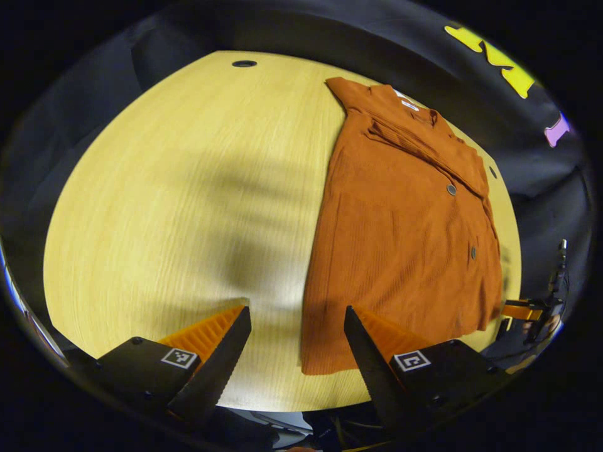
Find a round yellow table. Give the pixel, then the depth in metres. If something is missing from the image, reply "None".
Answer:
173,188, 0.165 m
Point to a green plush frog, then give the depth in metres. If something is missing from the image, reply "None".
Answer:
None
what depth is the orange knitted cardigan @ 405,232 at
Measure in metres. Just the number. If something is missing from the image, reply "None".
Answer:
0.202
